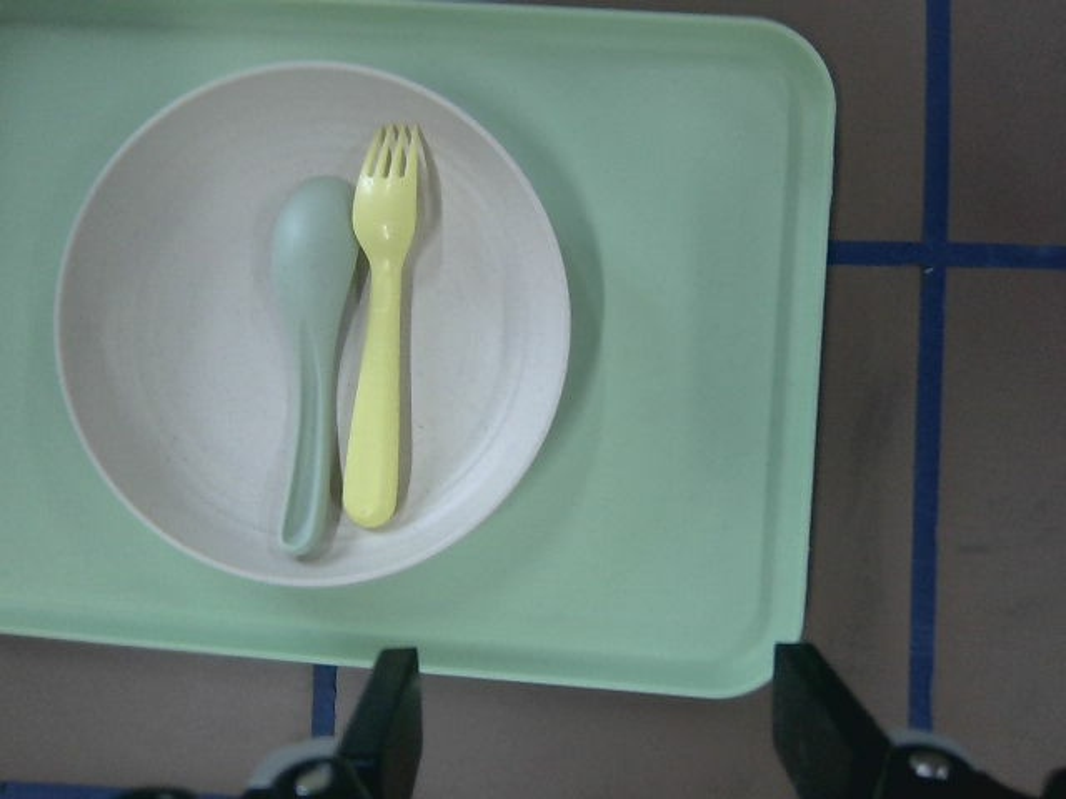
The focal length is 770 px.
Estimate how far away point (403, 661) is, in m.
0.145
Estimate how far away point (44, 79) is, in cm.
32.1
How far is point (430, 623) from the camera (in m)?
0.319
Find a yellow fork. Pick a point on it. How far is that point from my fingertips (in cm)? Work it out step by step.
Where the fingertips would meet: pixel (593, 680), depth ≈ 16.0 cm
Yellow fork: pixel (387, 190), depth ≈ 30.0 cm
Ahead = object depth − fingertip depth = 30.0 − 16.0 = 14.0 cm
Right of the fingertips ≈ -7.0 cm
Down from the fingertips ≈ -14.0 cm
Distance = √(ahead² + right² + down²) = √(14.0² + (-7.0)² + (-14.0)²) = 21.0 cm
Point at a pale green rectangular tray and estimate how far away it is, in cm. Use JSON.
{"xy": [642, 565], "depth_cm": 31.5}
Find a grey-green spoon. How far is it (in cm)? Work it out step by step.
Position in the image: (312, 258)
Edge pixels: (314, 178), (314, 553)
Size in the image = 553 − 178 = 375 px
Actual size ≈ 15.2 cm
Depth = focal length × actual size ÷ size in the image = 770 × 15.2 ÷ 375 = 31.2 cm
